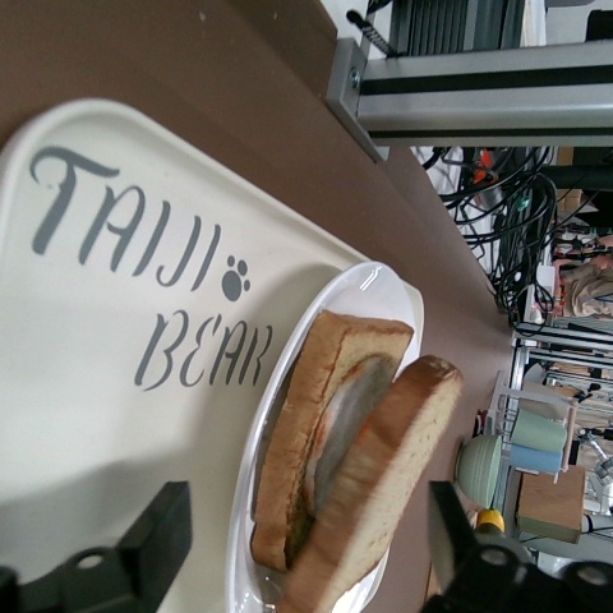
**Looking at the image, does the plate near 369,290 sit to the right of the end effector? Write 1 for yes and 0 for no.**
1

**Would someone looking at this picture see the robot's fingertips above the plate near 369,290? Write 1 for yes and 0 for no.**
0

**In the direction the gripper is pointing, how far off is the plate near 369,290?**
12.0 centimetres

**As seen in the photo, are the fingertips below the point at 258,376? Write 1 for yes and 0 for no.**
1

